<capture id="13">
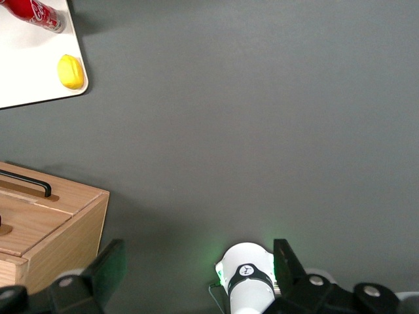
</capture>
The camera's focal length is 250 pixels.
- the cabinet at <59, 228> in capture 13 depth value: 524 mm.
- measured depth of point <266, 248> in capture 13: 769 mm.
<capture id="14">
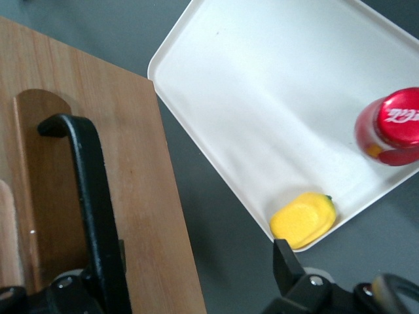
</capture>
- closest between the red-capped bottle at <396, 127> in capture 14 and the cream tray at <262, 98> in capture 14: The red-capped bottle.
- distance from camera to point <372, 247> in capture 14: 284 mm.
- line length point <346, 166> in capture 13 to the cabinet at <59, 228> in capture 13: 733 mm.
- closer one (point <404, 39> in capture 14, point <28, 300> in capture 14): Point <28, 300> in capture 14.
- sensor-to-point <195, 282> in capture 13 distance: 797 mm.
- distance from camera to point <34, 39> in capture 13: 627 mm.
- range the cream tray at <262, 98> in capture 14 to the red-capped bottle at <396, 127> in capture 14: 185 mm.
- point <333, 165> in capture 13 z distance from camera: 706 mm.
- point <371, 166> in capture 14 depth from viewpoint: 284 mm.
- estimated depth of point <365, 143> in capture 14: 227 mm.
